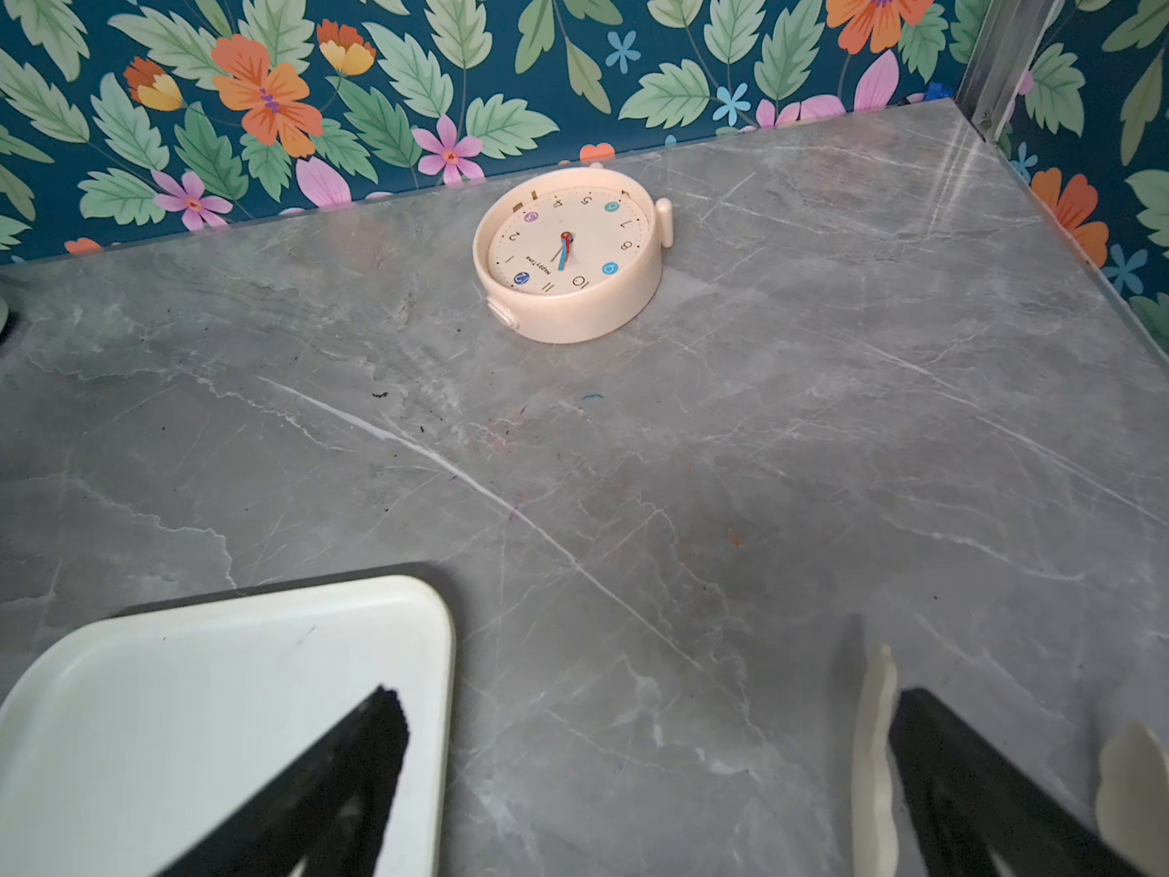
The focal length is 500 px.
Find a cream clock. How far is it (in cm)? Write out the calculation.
Pixel: (570, 239)
Edges: (473, 255), (660, 255)
Size in pixels = 660 − 473 = 187 px
True size ≈ 12.5 cm
Depth = focal length × true size ÷ size in pixels = 500 × 12.5 ÷ 187 = 33.4 cm
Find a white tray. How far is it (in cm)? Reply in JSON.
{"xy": [160, 715], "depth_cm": 23.7}
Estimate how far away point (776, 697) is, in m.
0.213
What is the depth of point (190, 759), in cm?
22.5
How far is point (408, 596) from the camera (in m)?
0.247
